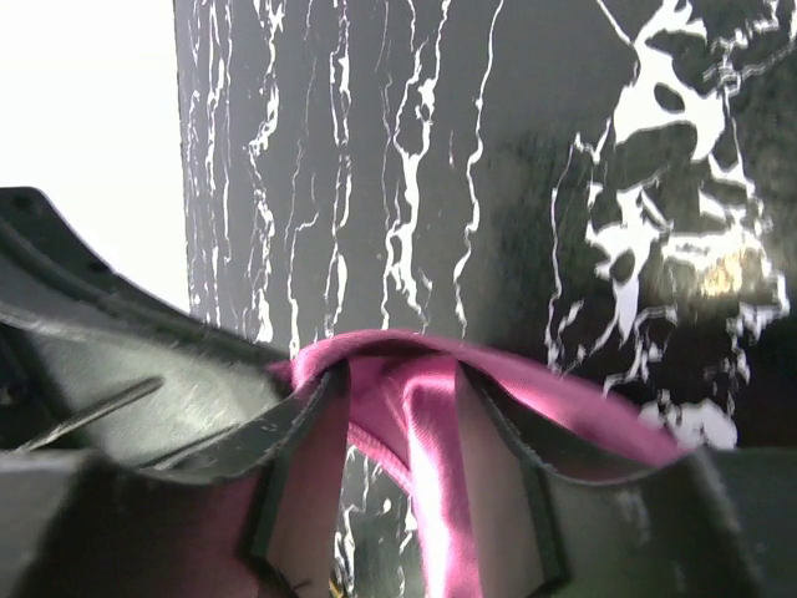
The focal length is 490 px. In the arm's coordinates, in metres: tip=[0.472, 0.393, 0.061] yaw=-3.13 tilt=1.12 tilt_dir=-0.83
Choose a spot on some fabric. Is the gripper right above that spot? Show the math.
Fabric: pixel (402, 416)
Where the gripper would land: (397, 367)
Offset right in the image ≈ -0.007 m
Offset up in the image ≈ -0.020 m
Image right, in the arm's axes = (cos(yaw), sin(yaw)) = (cos(-3.13), sin(-3.13)) = (-1.000, -0.012)
Image up, in the arm's axes = (-sin(yaw), cos(yaw)) = (0.012, -1.000)
Move = offset right · image right + offset up · image up = -0.007 · (-1.000, -0.012) + (-0.020) · (0.012, -1.000) = (0.007, 0.020) m
Goal = tip + move = (0.472, 0.393) + (0.007, 0.020) = (0.479, 0.413) m
Distance to move = √(0.007² + 0.020²) = 0.021 m
Lined up (within 0.02 m)? 0.021 ≥ 0.02, so no
